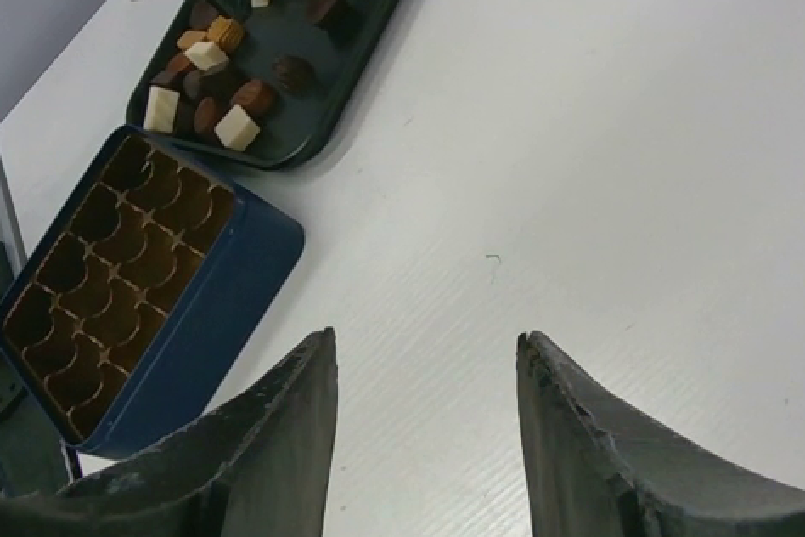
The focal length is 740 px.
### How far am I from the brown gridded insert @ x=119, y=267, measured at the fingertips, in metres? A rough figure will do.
It's 0.40 m.

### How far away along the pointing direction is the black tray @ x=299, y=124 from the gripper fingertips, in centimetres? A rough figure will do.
32 cm ahead.

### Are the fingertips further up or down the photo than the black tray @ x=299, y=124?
The fingertips are further down in the photo.

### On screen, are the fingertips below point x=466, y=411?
No.

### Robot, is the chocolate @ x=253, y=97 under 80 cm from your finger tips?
yes

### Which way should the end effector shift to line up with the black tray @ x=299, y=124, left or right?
left

